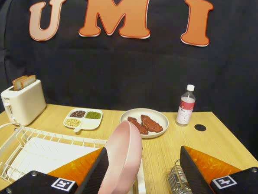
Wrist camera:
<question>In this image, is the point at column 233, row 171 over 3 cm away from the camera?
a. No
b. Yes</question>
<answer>b</answer>
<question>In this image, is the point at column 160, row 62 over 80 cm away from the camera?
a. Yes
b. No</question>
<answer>b</answer>
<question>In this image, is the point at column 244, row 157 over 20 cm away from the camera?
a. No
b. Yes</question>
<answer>b</answer>
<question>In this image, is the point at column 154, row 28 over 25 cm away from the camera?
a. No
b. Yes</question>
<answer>b</answer>
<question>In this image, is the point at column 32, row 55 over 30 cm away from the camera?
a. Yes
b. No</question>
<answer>a</answer>
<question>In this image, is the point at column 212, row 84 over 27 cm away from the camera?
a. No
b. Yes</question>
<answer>b</answer>
